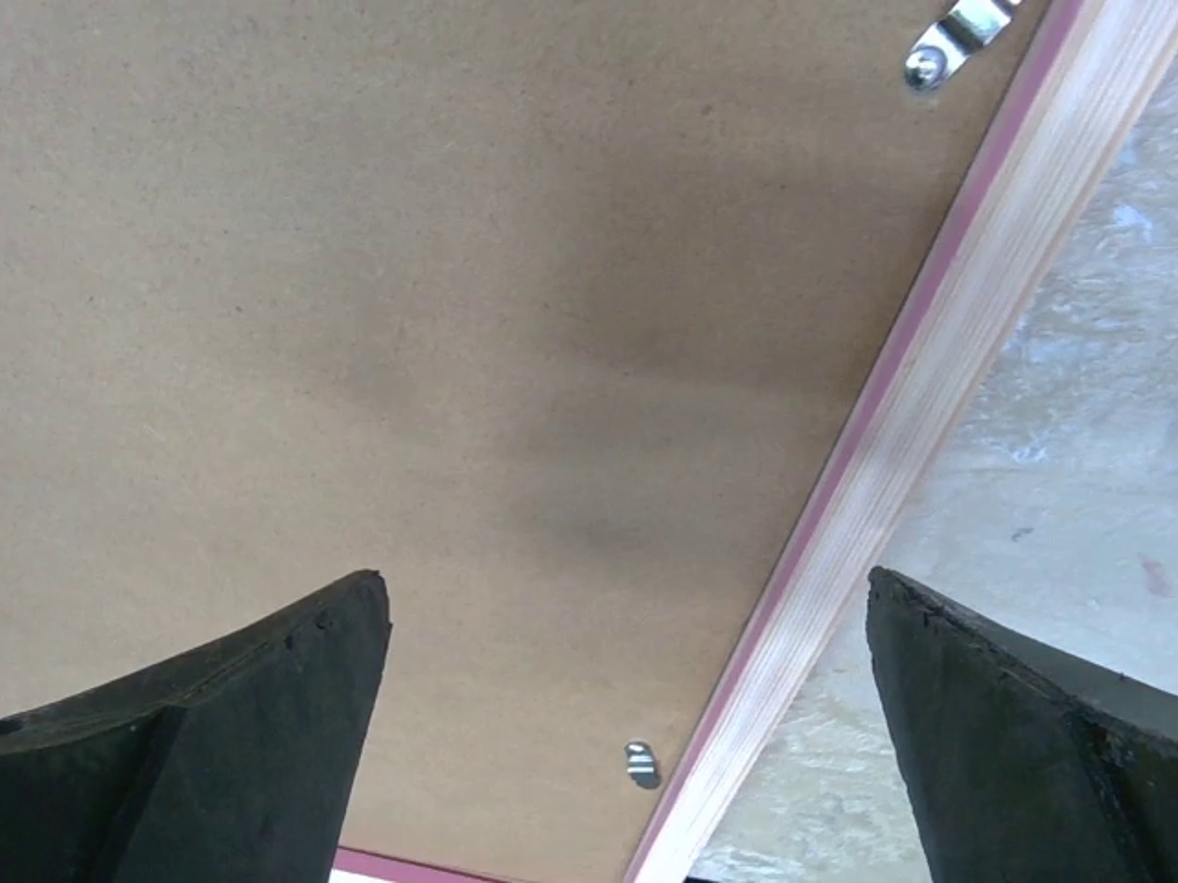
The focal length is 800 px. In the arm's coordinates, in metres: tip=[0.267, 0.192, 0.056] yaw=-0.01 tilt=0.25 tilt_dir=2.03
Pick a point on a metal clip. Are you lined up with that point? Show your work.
Metal clip: at (956, 37)
Going straight down, the gripper lands at: (650, 460)
Gap right in the picture ≈ 0.049 m
Gap up in the picture ≈ 0.089 m
Picture right, in the arm's axes = (cos(yaw), sin(yaw)) = (cos(-0.01), sin(-0.01)) = (1.000, -0.010)
Picture up, in the arm's axes = (-sin(yaw), cos(yaw)) = (0.010, 1.000)
Move = gap right × picture right + gap up × picture up = 0.049 × (1.000, -0.010) + 0.089 × (0.010, 1.000) = (0.050, 0.089) m
Goal = tip + move = (0.267, 0.192) + (0.050, 0.089) = (0.317, 0.281) m
Distance to move = √(0.050² + 0.089²) = 0.102 m
Lined up (within 0.02 m)? 0.102 ≥ 0.02, so no
